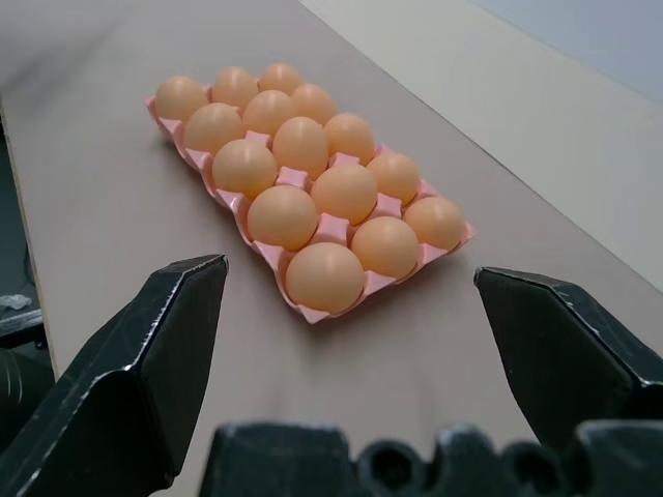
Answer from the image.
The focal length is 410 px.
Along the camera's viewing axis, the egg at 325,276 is 211 millimetres out.
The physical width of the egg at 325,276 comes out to 41 millimetres.
